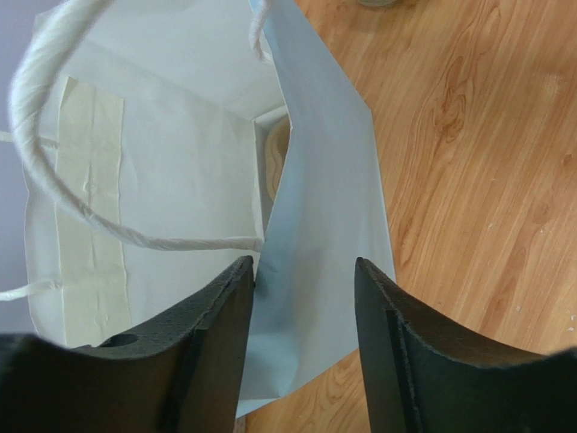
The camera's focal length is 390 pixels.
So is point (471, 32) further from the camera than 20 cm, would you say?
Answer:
yes
